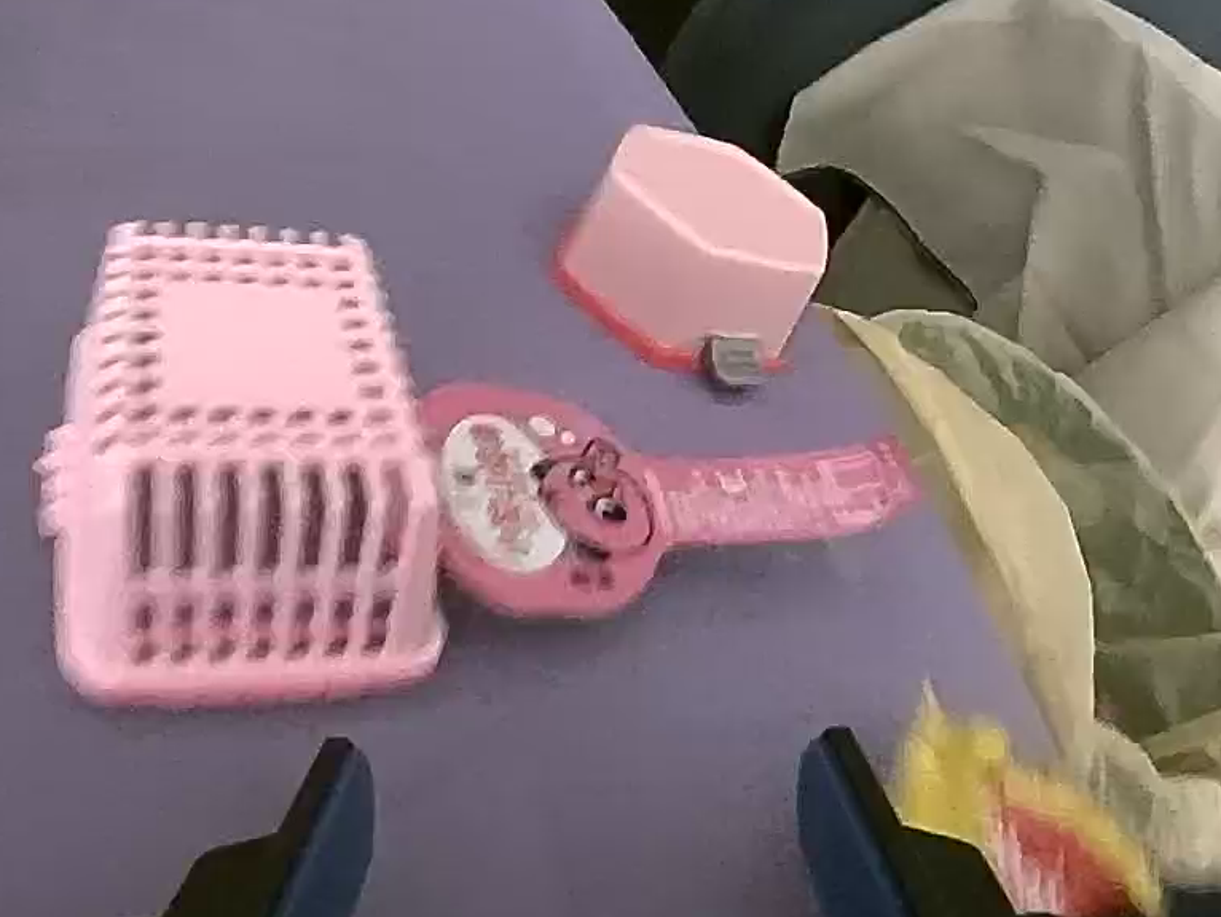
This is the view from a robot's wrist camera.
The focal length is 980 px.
<question>From the camera's point of view, is the pink lattice basket or the smooth pink faceted box farther away?</question>
<answer>the smooth pink faceted box</answer>
<question>Across, is the smooth pink faceted box bigger than 2.9 centimetres? True or false?</question>
<answer>true</answer>
<question>How far is the smooth pink faceted box at (695, 249) located from the pink lattice basket at (233, 480) in centimeters? Roughly is fine.</question>
<answer>13 centimetres</answer>
